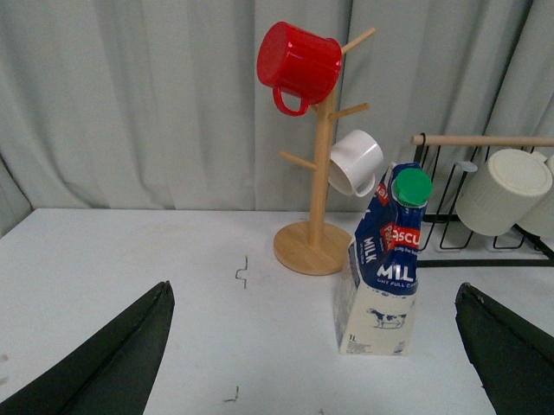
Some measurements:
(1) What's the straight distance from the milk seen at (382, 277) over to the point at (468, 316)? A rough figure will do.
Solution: 0.21 m
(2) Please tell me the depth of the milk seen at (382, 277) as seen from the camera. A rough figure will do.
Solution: 0.29 m
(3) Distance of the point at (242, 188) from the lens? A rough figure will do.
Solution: 0.58 m
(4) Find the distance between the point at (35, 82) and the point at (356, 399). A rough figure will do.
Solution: 0.56 m
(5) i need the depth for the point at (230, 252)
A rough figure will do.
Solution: 0.52 m
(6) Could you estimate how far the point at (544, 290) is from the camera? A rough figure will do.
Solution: 0.46 m
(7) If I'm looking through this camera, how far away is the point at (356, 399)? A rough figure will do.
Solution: 0.33 m
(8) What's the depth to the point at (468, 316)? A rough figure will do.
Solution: 0.09 m
